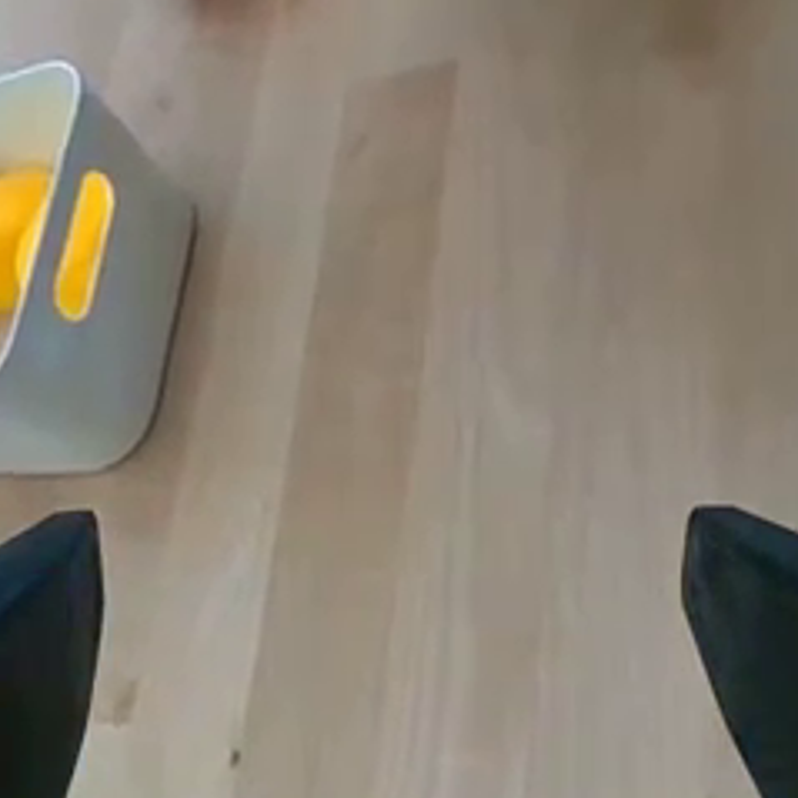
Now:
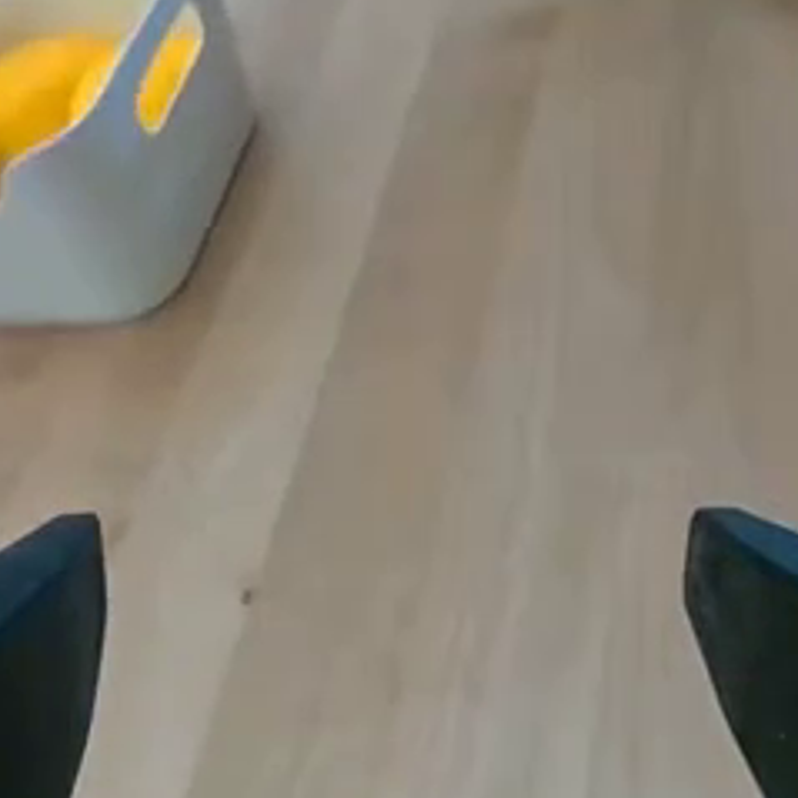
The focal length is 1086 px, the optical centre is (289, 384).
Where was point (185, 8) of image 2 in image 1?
[88, 174]
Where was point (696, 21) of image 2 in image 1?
[591, 65]
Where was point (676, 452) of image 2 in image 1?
[579, 598]
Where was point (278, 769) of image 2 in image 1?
out of view
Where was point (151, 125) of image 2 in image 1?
[78, 312]
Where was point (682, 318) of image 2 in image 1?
[583, 446]
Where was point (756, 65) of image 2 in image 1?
[650, 120]
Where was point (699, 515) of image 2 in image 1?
on the gripper
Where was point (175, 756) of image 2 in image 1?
out of view
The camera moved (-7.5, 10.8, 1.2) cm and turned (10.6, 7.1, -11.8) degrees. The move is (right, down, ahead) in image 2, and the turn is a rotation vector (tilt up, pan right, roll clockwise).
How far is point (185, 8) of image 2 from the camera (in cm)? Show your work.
Same point in image 1: (88, 174)
Lens distortion: small
With the camera's turn undone = (88, 174) rotated by (-10.6, -7.1, 11.8) degrees = (-21, 323)
Parallax in y = 323 - 8 = 315 px
Pixels from centre = 323 - 384 = -61 px
Depth = (focal length × move down - pixels from centre × move ahead) / parallax = (1086 × 10.8 - (-61) × 1.2) / 315 = (11728.8 - (-73.2)) / 315 = 11802 / 315 = 37.5 cm
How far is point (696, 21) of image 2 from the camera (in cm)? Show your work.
Same point in image 1: (591, 65)
Lens distortion: small
With the camera's turn undone = (591, 65) rotated by (-10.6, -7.1, 11.8) degrees = (479, 329)
Parallax in y = 329 - 21 = 308 px
Pixels from centre = 329 - 384 = -55 px
Depth = (focal length × move down - pixels from centre × move ahead) / parallax = (1086 × 10.8 - (-55) × 1.2) / 308 = (11728.8 - (-66)) / 308 = 11794.8 / 308 = 38.3 cm
